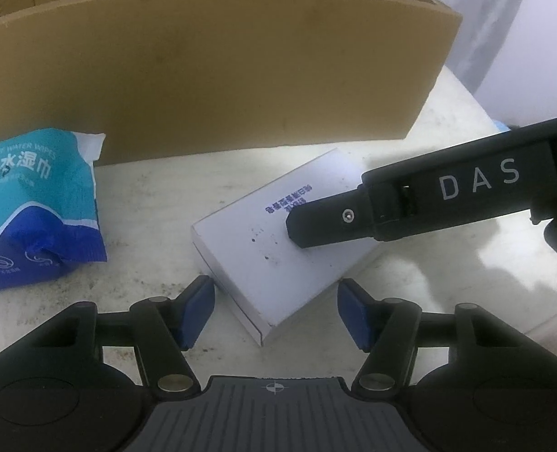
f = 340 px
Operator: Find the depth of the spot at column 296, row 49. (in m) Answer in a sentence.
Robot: It's about 0.163 m away.
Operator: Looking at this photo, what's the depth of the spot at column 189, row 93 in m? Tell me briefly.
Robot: Roughly 0.177 m.
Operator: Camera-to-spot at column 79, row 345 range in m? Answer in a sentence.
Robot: The spot at column 79, row 345 sits about 0.069 m away.
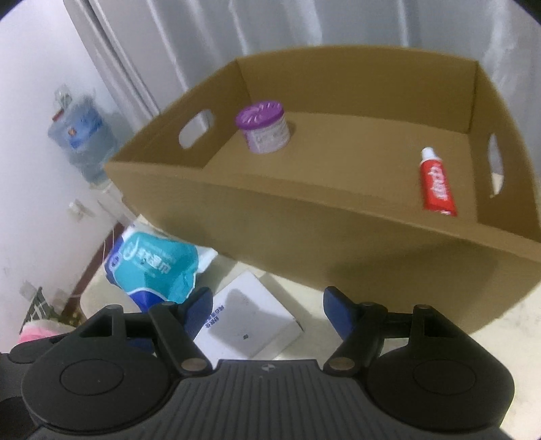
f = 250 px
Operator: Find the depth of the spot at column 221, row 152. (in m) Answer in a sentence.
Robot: It's about 0.355 m away.
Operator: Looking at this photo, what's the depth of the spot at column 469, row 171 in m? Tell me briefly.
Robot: Roughly 0.215 m.
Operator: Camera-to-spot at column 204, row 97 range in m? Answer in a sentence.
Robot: The spot at column 204, row 97 sits about 0.310 m away.
